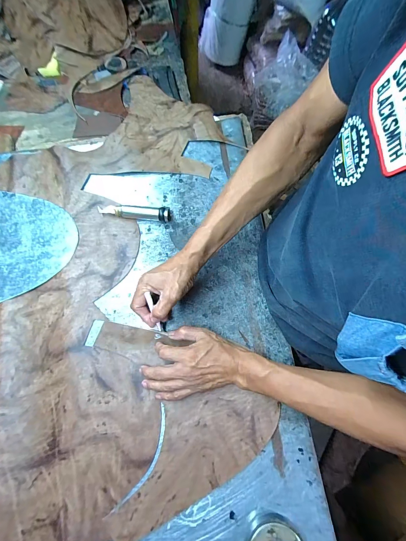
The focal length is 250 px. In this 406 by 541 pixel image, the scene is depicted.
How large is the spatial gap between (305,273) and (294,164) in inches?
5.97

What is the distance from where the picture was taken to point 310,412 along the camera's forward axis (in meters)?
0.324

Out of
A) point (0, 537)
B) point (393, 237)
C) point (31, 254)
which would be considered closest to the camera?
point (393, 237)

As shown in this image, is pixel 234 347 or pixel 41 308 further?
pixel 41 308

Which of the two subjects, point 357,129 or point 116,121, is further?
point 116,121

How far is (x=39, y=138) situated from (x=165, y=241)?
1.407ft

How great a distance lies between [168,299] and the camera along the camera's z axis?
1.217 feet

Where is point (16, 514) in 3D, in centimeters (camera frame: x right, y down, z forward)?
(-26.4, 34.5, 35.9)

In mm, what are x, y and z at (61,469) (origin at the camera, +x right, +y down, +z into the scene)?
(-210, 296, 378)

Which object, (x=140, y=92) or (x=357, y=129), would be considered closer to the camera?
(x=357, y=129)

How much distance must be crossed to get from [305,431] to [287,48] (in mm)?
1929

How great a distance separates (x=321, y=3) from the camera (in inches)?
55.64

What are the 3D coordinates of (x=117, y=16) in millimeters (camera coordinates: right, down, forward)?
(-241, -714, 712)

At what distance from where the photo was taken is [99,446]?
0.387 metres

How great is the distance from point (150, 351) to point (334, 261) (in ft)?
1.023

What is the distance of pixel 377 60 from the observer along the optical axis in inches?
7.66

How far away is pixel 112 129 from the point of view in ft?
1.966

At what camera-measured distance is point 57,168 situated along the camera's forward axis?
0.536m

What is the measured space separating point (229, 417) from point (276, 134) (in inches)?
16.18

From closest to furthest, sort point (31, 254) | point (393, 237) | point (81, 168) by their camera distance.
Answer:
point (393, 237) → point (31, 254) → point (81, 168)

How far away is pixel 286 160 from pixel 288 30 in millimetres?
1736

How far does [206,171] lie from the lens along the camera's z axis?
0.530 metres

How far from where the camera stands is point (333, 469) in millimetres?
1111
